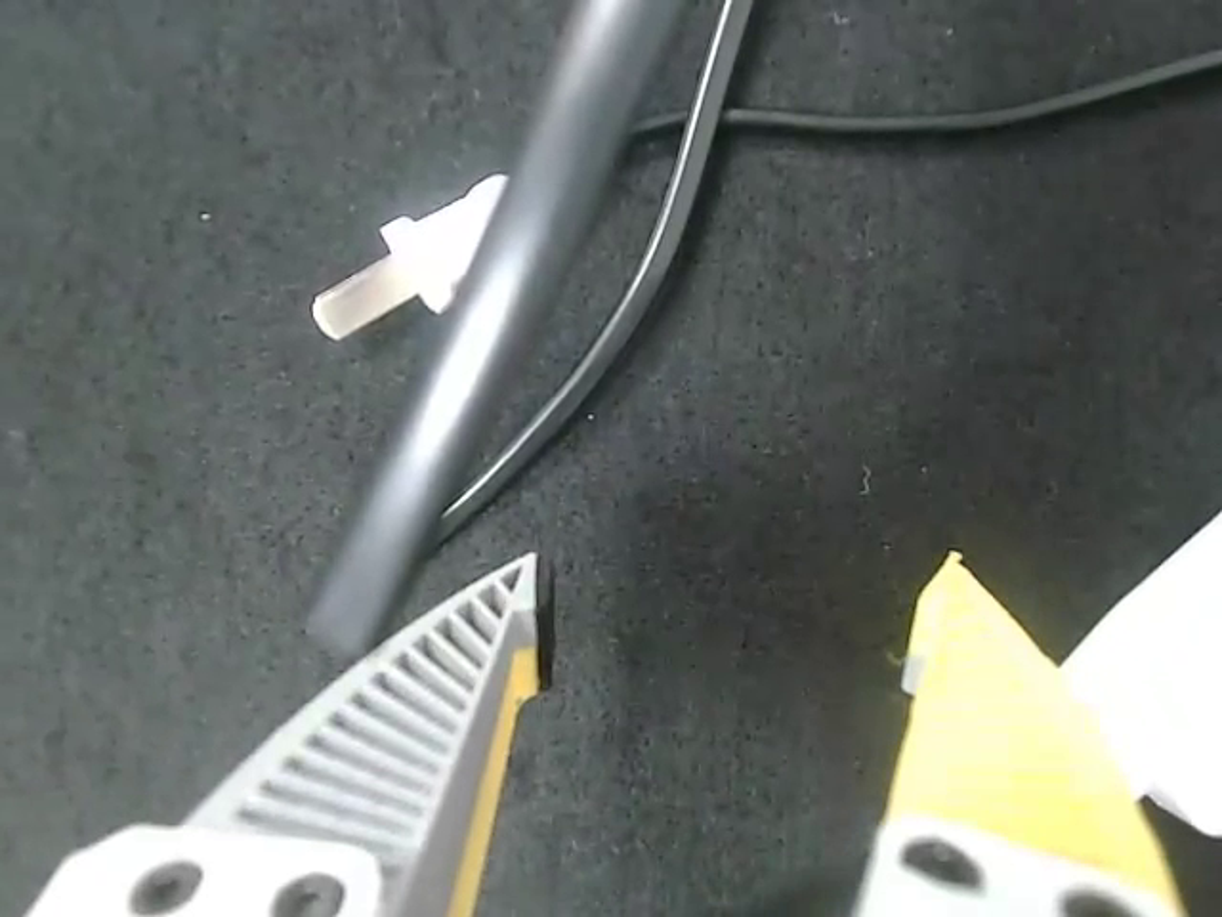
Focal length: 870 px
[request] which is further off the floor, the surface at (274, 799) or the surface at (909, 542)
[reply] It's the surface at (274, 799).
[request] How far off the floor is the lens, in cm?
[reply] It's 14.7 cm up.
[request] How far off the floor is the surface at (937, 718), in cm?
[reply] It's 4.6 cm up.
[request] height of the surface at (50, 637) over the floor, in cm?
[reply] It's 0.0 cm up.
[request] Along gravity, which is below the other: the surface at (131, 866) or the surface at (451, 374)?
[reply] It's the surface at (451, 374).
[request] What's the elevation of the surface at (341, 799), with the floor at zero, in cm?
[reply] It's 6.7 cm up.
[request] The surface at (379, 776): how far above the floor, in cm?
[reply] Its height is 6.4 cm.
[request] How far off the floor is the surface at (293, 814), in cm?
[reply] Its height is 6.9 cm.
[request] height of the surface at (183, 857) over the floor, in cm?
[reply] Its height is 7.9 cm.
